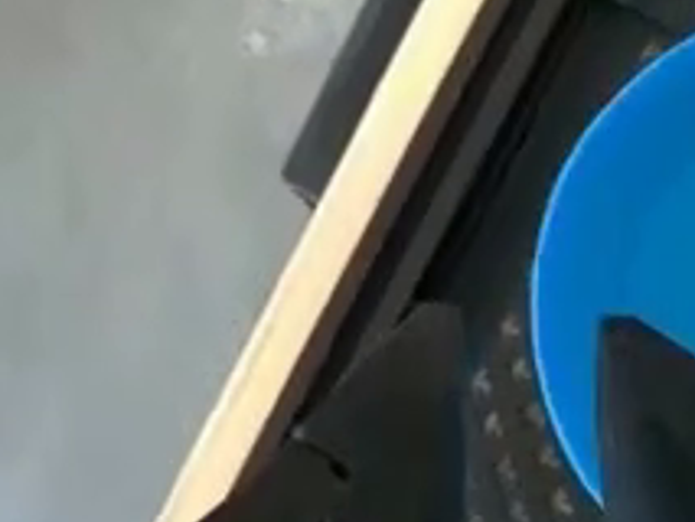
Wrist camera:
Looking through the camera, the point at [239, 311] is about 1.25 metres away.
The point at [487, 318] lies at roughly 0.28 metres from the camera.
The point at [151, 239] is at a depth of 1.30 metres.
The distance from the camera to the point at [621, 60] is 0.26 metres.
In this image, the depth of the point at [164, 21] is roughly 1.31 metres.
